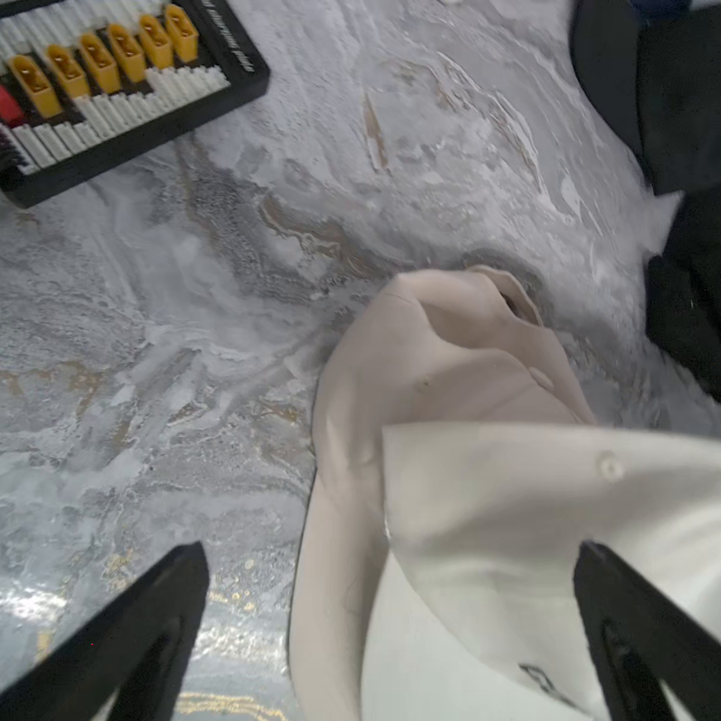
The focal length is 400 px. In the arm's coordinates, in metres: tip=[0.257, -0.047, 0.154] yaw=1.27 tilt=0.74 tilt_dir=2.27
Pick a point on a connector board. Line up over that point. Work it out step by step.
Connector board: pixel (94, 81)
Where the gripper would land: (278, 473)
Offset right in the image ≈ -0.094 m
Offset up in the image ≈ 0.176 m
Image right, in the arm's axes = (cos(yaw), sin(yaw)) = (cos(1.27), sin(1.27)) = (0.296, 0.955)
Image up, in the arm's axes = (-sin(yaw), cos(yaw)) = (-0.955, 0.296)
Move = offset right × image right + offset up × image up = -0.094 × (0.296, 0.955) + 0.176 × (-0.955, 0.296) = (-0.196, -0.038) m
New position = tip + move = (0.257, -0.047) + (-0.196, -0.038) = (0.061, -0.085) m
Length of the move = √((-0.196)² + (-0.038)²) = 0.200 m
Lined up before moving (within 0.02 m)? 0.200 ≥ 0.02, so no
